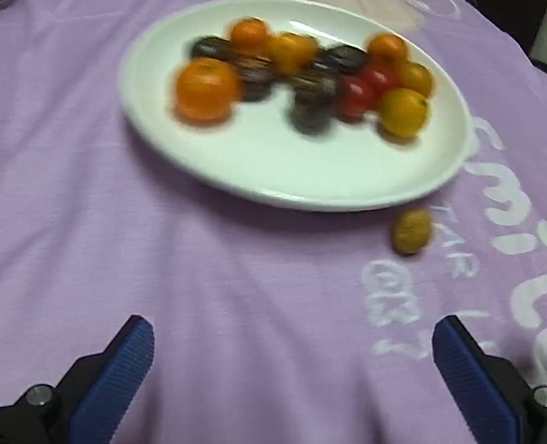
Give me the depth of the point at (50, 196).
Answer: 19.9cm from the camera.
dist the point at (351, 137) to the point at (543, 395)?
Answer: They're about 21.6cm apart.
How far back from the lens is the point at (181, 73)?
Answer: The camera is 22.3cm from the point at (181, 73).
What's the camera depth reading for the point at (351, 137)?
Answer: Maybe 25.5cm.
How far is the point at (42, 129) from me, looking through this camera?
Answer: It's roughly 22.8cm from the lens.
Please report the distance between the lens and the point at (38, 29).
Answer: Estimated at 31.5cm.
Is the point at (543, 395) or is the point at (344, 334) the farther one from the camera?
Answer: The farther one is the point at (344, 334).
